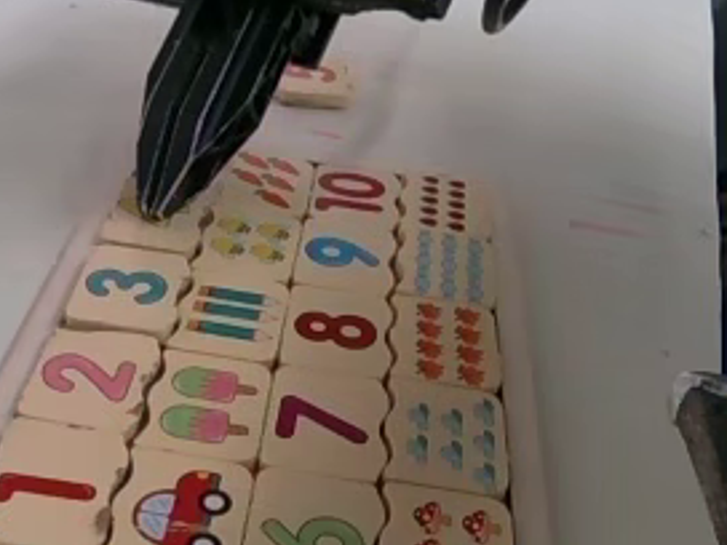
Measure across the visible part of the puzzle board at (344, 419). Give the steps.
Real size ~ 12.9 cm
Edge pixels: (1, 370), (538, 447)
Size in pixels = sqrt((538 - 1)**2 + (447 - 370)**2) = 542 px
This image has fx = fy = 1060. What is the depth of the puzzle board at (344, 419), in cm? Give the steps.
Distance from the camera = focal length * real size / size in pixels = 1060 * 12.9 / 542 = 25.2 cm
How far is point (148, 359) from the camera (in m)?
0.259
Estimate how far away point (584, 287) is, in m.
0.311
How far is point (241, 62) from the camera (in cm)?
30.7
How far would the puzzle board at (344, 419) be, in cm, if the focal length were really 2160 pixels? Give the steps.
Distance from the camera = focal length * real size / size in pixels = 2160 * 12.9 / 542 = 51.4 cm
